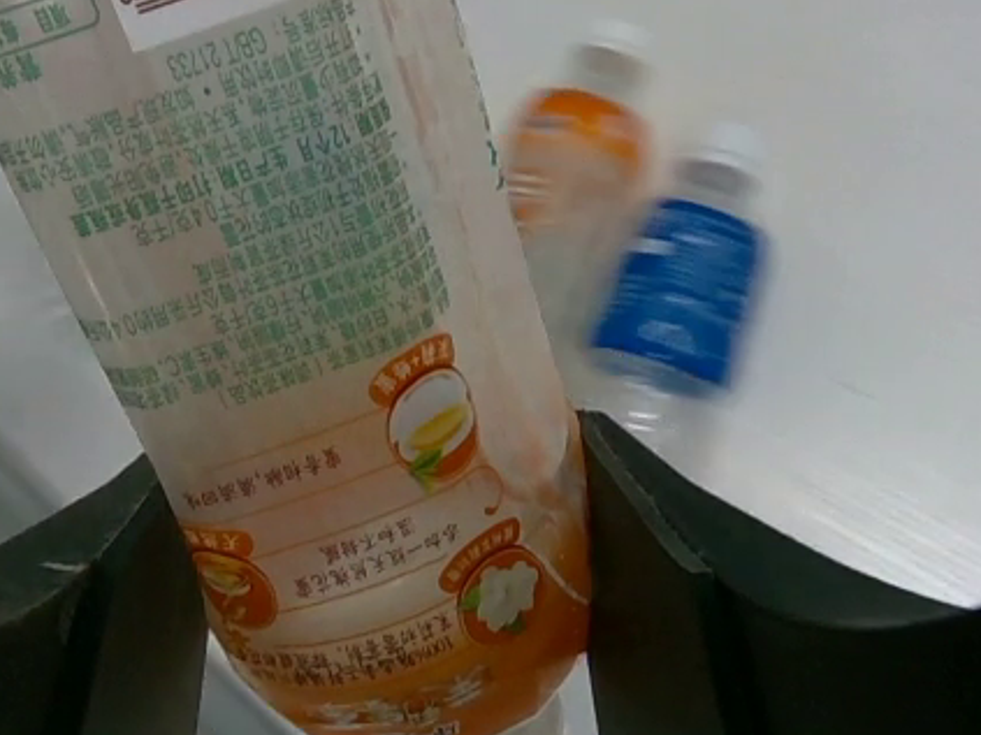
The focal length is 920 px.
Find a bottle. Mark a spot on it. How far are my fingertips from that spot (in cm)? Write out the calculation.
Where the fingertips would meet: pixel (395, 432), depth ≈ 14.9 cm
Bottle: pixel (666, 339), depth ≈ 35.4 cm
Ahead = object depth - fingertip depth = 35.4 - 14.9 = 20.5 cm
Right of the fingertips ≈ 10.2 cm
Down from the fingertips ≈ -0.4 cm
Distance = √(ahead² + right² + down²) = √(20.5² + 10.2² + (-0.4)²) = 22.9 cm
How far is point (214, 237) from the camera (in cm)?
9.0
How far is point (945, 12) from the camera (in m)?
0.41
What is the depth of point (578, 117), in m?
0.40
